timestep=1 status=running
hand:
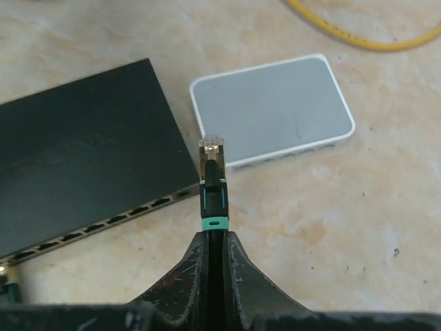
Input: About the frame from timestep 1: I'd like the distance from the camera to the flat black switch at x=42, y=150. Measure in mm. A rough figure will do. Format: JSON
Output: {"result_mm": 213}
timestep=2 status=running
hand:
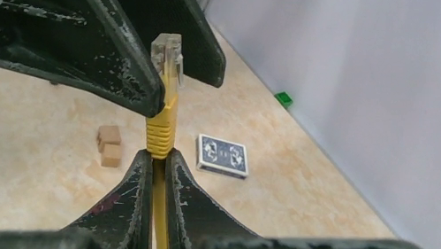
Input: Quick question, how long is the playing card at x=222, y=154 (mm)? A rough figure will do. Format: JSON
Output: {"result_mm": 90}
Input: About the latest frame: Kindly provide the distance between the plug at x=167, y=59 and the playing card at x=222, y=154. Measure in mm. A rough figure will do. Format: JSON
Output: {"result_mm": 544}
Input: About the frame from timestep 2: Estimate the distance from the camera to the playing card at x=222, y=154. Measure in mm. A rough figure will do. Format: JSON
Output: {"result_mm": 656}
